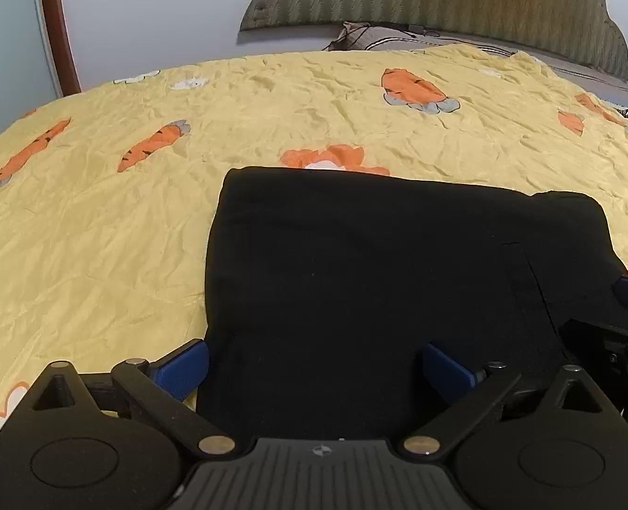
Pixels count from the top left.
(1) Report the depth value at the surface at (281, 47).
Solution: 116.1 centimetres.
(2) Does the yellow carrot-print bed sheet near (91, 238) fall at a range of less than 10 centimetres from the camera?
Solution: Nope.
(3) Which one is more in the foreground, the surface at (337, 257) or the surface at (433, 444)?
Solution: The surface at (433, 444).
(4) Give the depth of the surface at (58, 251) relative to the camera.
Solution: 21.9 centimetres.
